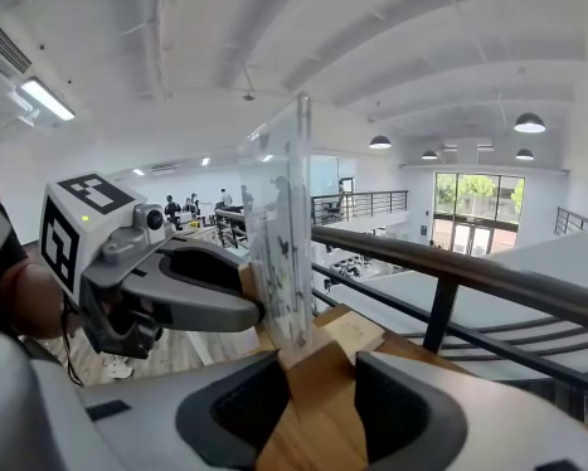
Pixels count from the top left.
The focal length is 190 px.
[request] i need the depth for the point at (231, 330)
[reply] The point at (231, 330) sits about 4.5 in away.
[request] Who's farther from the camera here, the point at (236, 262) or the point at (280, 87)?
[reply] The point at (280, 87) is more distant.
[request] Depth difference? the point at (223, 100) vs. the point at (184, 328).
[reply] The gap is 135.2 in.
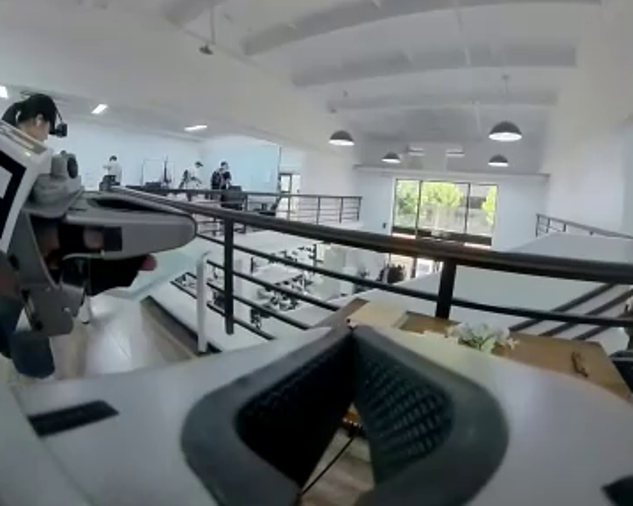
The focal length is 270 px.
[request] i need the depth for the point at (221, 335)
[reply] The point at (221, 335) sits about 77.6 in away.
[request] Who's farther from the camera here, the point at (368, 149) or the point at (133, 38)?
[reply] The point at (368, 149) is more distant.
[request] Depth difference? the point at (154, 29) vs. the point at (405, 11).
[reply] The gap is 17.9 in.
